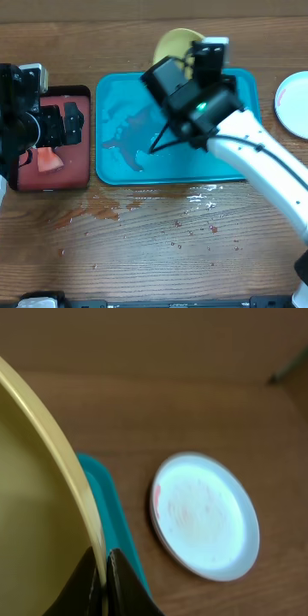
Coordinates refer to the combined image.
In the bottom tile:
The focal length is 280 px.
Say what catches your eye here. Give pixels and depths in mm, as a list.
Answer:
- light blue plate [203,516]: 433 mm

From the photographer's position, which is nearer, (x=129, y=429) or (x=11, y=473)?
(x=11, y=473)

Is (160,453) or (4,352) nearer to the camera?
(4,352)

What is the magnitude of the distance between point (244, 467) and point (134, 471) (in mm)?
222

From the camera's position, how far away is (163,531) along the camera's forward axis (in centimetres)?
37.9

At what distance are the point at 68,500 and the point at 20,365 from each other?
39.2cm

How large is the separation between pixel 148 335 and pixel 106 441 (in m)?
0.19

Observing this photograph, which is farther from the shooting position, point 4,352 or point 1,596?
point 4,352

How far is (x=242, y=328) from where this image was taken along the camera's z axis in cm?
53.0

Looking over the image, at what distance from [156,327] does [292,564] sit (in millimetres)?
429

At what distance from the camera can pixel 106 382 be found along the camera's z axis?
478mm

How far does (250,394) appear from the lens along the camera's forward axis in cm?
66.4

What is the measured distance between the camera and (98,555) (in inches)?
3.00

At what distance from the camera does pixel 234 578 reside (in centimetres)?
38.7

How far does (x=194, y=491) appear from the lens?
0.45m

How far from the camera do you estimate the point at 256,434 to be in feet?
1.98

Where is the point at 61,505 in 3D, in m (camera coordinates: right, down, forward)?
(-0.032, 0.015, 0.092)

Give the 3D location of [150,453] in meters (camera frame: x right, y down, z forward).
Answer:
(-0.008, -0.013, 0.446)
